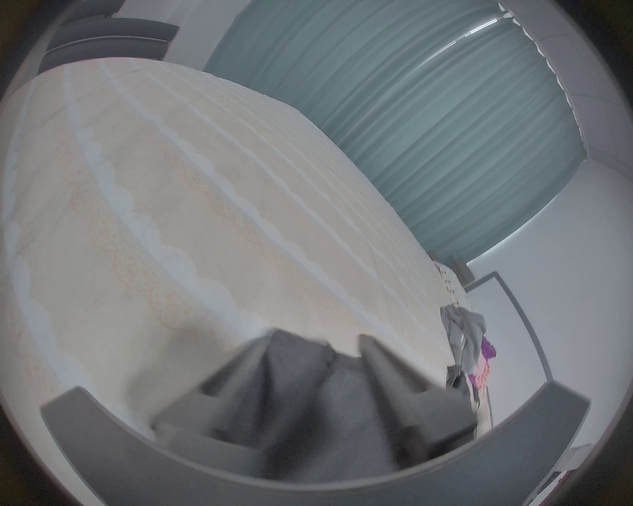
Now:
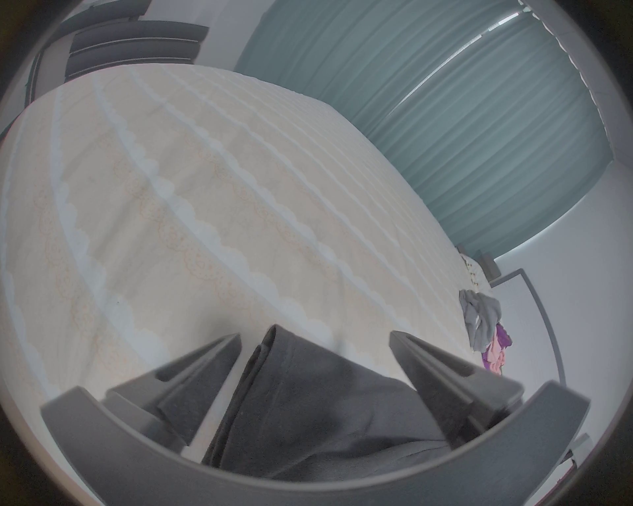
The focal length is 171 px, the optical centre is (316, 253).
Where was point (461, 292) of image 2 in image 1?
[442, 309]
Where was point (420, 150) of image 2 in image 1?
[391, 157]
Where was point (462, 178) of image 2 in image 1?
[433, 185]
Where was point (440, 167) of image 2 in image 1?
[411, 174]
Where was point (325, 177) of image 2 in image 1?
[269, 187]
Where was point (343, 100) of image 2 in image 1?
[311, 105]
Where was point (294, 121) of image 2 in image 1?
[241, 116]
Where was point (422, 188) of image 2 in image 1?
[392, 195]
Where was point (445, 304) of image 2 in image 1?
[430, 334]
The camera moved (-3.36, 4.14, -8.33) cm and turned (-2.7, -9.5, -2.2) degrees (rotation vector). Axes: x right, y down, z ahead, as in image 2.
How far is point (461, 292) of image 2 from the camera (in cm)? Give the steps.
Match in image 1: (442, 309)
Lens distortion: too large to triangulate
Estimated depth ≈ 48.9 cm
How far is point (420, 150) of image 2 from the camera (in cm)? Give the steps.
Match in image 1: (391, 157)
Lens distortion: too large to triangulate
Estimated depth ≈ 109.7 cm
